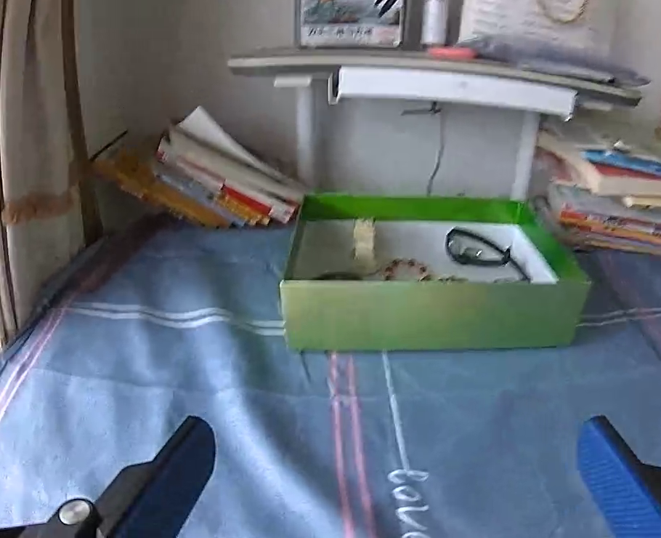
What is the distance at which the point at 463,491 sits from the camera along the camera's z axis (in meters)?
0.266

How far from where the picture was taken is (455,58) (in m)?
0.441

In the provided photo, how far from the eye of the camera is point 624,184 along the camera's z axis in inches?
18.56

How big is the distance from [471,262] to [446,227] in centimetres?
5.8

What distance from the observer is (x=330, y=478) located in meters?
0.283

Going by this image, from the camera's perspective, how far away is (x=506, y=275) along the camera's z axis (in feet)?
1.640

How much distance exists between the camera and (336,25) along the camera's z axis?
0.493 meters

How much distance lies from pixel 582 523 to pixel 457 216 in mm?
395

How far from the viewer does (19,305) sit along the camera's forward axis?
0.417m

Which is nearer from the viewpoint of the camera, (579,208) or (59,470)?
(59,470)

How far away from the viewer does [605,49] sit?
52.1 cm

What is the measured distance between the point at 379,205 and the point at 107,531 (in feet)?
1.646

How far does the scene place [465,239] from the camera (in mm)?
535

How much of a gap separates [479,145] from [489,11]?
0.256 meters

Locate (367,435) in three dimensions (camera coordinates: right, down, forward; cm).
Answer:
(2.6, 12.4, 31.7)

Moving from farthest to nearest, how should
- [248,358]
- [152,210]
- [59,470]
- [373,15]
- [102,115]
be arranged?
1. [152,210]
2. [102,115]
3. [373,15]
4. [248,358]
5. [59,470]

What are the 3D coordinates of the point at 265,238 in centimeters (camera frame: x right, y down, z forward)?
(-8.7, -4.1, 59.3)

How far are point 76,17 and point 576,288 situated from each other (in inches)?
26.38

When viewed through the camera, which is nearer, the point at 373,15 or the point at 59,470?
the point at 59,470

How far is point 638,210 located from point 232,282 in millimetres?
533

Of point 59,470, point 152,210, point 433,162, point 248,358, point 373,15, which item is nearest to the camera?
point 59,470

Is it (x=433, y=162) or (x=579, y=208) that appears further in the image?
(x=433, y=162)

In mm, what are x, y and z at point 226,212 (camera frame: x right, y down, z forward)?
(-146, -78, 608)
